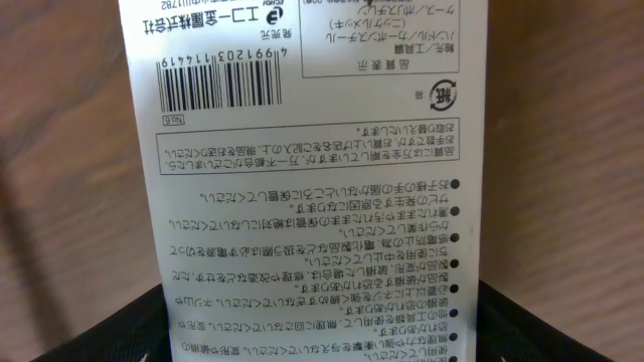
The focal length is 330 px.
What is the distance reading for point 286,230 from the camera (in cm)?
6.6

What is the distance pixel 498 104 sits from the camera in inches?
3.38

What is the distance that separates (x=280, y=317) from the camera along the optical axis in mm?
69

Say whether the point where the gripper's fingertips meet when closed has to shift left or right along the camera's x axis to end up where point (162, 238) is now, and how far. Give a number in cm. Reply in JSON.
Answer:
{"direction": "left", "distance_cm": 3.3}

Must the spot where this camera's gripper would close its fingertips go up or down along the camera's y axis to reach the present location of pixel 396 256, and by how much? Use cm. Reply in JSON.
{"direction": "up", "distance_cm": 1.9}

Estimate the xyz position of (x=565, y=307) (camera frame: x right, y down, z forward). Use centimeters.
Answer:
(7.2, 3.7, 9.5)

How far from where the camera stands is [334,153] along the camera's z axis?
2.49 inches

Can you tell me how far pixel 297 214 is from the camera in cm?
6.5

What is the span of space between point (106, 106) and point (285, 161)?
65 millimetres

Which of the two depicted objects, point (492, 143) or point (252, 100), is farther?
point (492, 143)

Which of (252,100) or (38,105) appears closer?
(252,100)

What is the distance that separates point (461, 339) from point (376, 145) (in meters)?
0.048

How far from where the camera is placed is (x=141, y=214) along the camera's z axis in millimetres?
99

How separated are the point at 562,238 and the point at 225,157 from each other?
0.094 meters

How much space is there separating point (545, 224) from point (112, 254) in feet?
0.425

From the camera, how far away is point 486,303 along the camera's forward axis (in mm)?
73

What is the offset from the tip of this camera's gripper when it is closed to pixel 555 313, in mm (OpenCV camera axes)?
(70, 5, 0)

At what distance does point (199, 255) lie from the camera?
68mm

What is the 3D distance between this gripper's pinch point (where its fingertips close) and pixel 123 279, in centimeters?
6.3

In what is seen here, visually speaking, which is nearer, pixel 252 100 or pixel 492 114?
pixel 252 100

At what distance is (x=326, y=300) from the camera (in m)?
0.068

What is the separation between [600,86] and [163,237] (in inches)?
4.42

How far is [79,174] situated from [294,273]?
0.077 m

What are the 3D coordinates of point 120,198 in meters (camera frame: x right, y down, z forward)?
(-0.060, 0.006, 0.098)

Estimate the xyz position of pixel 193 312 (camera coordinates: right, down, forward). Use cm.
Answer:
(-2.7, 2.9, 7.1)
